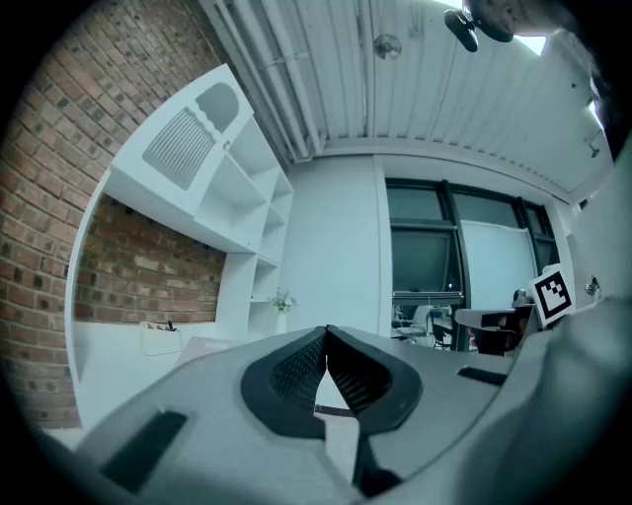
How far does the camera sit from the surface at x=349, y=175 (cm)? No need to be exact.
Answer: Roughly 151cm.
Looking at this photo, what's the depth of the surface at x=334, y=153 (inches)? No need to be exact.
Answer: It's roughly 61in from the lens.
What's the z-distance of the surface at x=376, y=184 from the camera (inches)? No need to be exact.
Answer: 56in from the camera.
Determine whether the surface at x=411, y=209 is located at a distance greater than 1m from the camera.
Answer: Yes
